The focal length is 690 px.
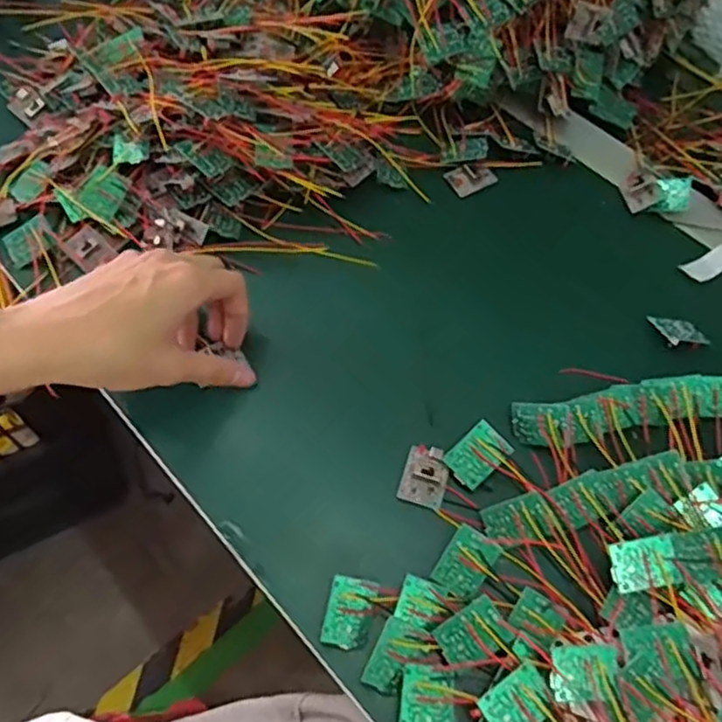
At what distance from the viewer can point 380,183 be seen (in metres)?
0.537

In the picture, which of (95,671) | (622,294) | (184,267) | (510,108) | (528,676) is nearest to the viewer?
(528,676)

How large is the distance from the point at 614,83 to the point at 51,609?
1064 millimetres

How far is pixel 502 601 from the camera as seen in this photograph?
38.1 cm

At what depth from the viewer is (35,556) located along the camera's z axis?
1.124m

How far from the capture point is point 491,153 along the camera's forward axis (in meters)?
0.547

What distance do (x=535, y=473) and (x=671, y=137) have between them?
1.134 feet

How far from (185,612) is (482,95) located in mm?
882

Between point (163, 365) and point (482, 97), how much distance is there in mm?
360

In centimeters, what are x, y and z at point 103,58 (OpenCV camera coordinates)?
(-19.5, -23.0, 52.4)

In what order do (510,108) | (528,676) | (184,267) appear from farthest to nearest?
1. (510,108)
2. (184,267)
3. (528,676)

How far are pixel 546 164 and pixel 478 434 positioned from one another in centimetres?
25.5

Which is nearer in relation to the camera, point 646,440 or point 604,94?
point 646,440

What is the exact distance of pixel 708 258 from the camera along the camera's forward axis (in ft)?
1.658

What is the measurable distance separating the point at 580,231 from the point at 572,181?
0.049 m

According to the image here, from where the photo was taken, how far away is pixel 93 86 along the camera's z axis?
20.89 inches

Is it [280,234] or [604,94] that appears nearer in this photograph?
[280,234]

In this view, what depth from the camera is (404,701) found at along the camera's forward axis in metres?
0.348

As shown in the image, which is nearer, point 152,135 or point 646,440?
point 646,440

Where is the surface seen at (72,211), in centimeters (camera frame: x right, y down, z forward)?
(-21.4, -11.1, 51.3)

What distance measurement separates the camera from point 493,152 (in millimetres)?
548

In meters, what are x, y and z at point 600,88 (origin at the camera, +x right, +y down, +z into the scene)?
(0.204, -0.232, 0.587)

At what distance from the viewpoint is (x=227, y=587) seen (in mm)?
1097
